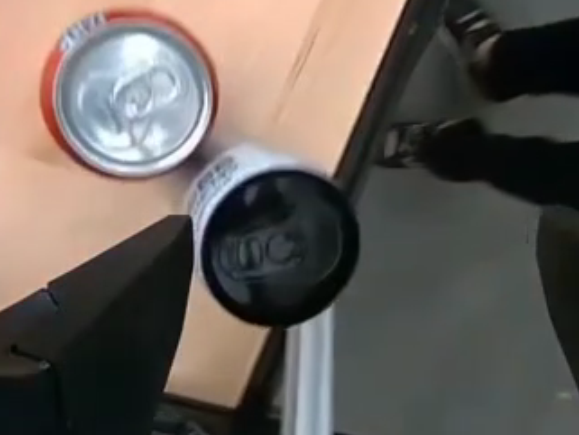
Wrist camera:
Question: Measuring each object's horizontal distance from the right edge of the image, which is closer, the black can seen at column 276, row 244 or the red can seen at column 130, row 96?
Answer: the black can

Question: If a laser dot intended for the red can seen at column 130, row 96 fell on the black can seen at column 276, row 244, would the dot be off to the right or left of where it should be?
Answer: right

